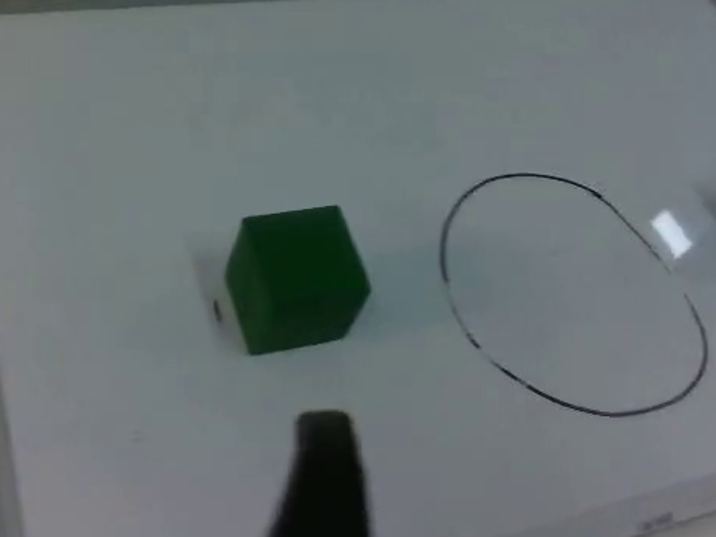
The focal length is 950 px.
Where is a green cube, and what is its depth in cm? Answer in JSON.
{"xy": [296, 279], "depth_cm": 41.6}
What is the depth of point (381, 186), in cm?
53.5
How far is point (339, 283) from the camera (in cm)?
42.0
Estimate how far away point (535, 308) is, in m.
0.50
